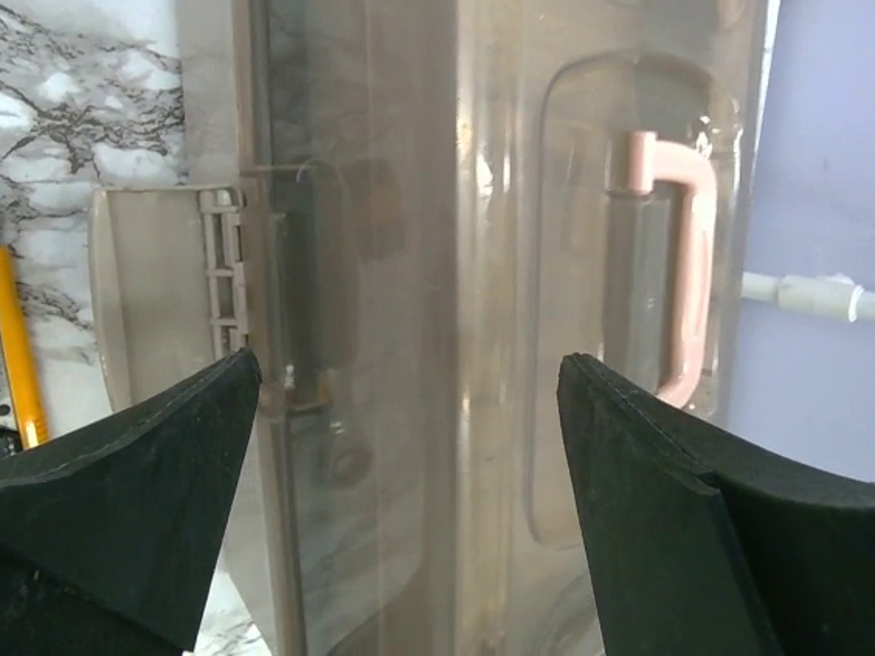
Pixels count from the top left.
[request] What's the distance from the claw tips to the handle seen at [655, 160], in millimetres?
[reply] 130 millimetres.
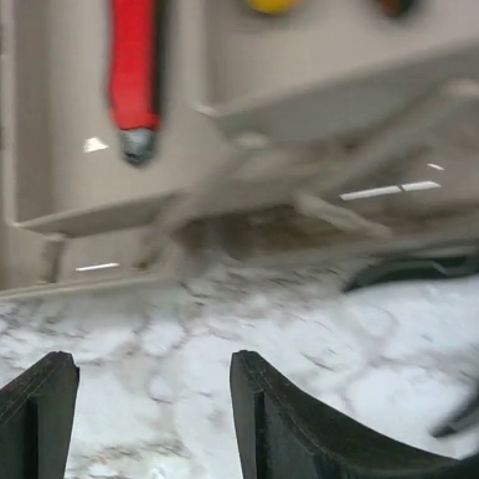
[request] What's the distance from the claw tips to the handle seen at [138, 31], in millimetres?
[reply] 206 millimetres.
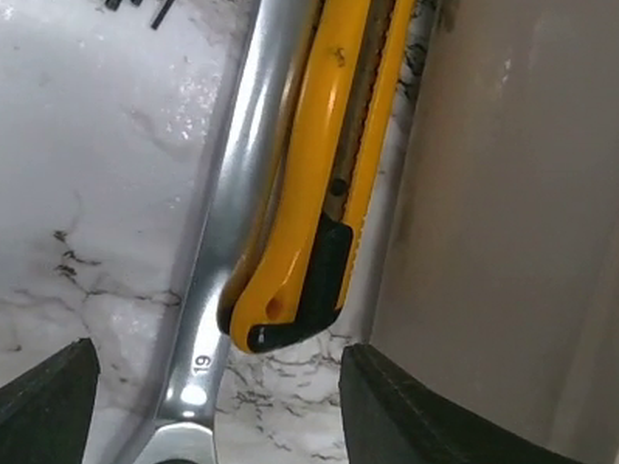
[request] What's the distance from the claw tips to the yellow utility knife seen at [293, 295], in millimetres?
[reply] 38 millimetres.
